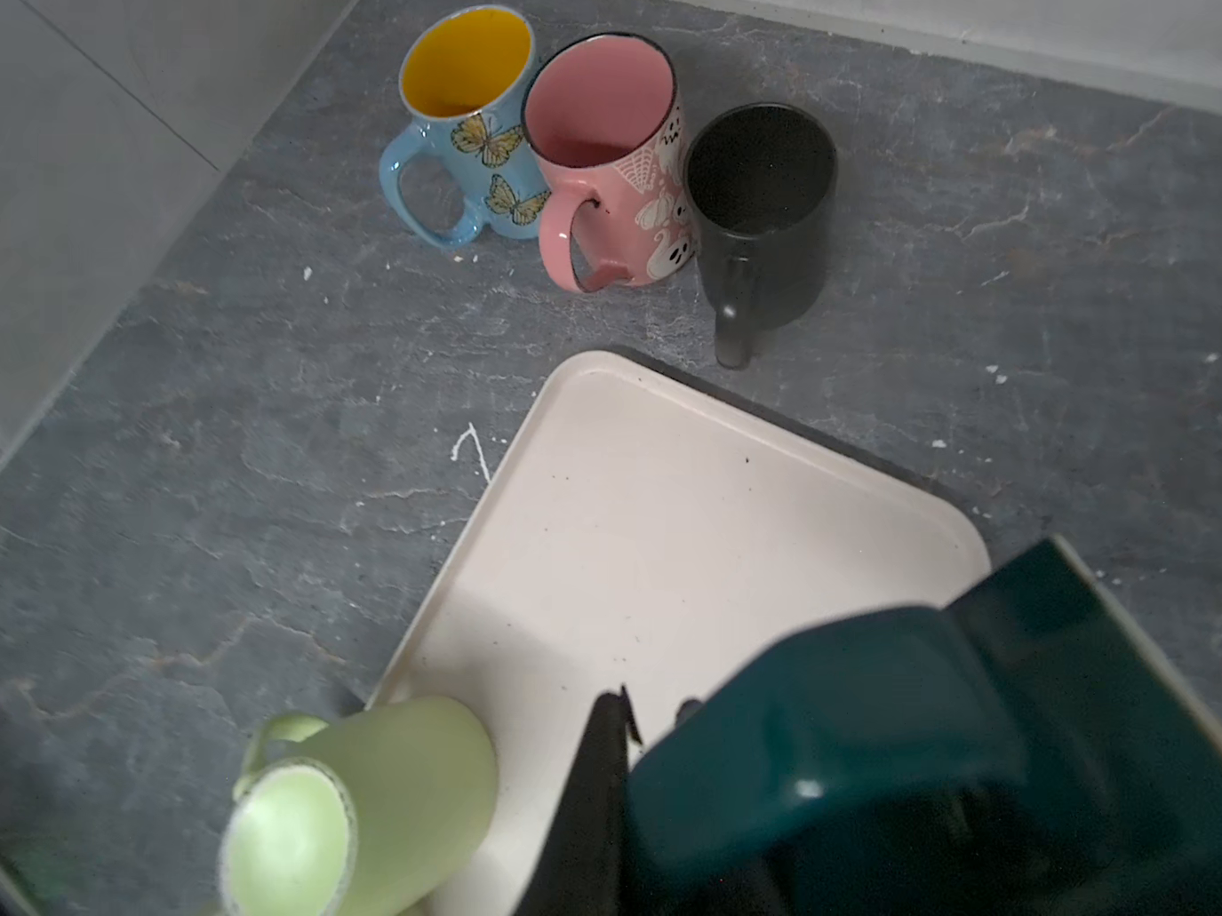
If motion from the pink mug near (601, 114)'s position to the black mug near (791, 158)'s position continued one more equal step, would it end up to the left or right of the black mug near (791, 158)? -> right
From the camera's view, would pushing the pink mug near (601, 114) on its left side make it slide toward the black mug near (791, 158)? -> yes
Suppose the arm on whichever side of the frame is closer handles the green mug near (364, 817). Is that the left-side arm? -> yes
